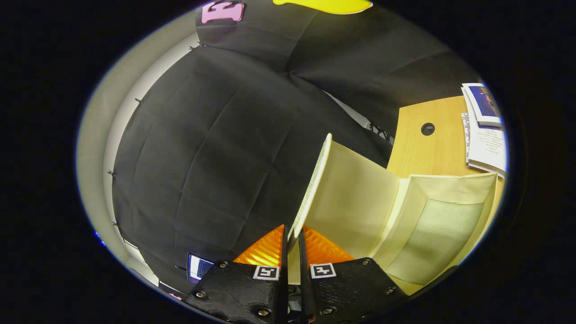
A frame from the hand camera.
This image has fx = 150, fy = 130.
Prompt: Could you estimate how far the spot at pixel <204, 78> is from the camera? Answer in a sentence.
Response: In this image, the depth of the spot at pixel <204, 78> is roughly 603 millimetres.

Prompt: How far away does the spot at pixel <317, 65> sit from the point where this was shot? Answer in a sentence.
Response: In camera coordinates, the spot at pixel <317, 65> has a depth of 539 millimetres.

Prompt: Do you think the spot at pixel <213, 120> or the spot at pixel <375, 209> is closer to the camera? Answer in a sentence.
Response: Of the spot at pixel <213, 120> and the spot at pixel <375, 209>, the lower depth value goes to the spot at pixel <375, 209>.

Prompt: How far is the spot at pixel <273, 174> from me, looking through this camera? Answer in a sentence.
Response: The depth of the spot at pixel <273, 174> is 742 millimetres.

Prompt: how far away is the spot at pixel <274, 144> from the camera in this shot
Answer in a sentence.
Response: The camera sees the spot at pixel <274, 144> at a depth of 732 millimetres.

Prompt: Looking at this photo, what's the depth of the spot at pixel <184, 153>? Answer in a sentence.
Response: The picture puts the spot at pixel <184, 153> at a depth of 631 millimetres.

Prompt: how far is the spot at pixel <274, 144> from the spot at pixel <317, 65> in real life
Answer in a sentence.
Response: The distance from the spot at pixel <317, 65> to the spot at pixel <274, 144> is 513 millimetres.

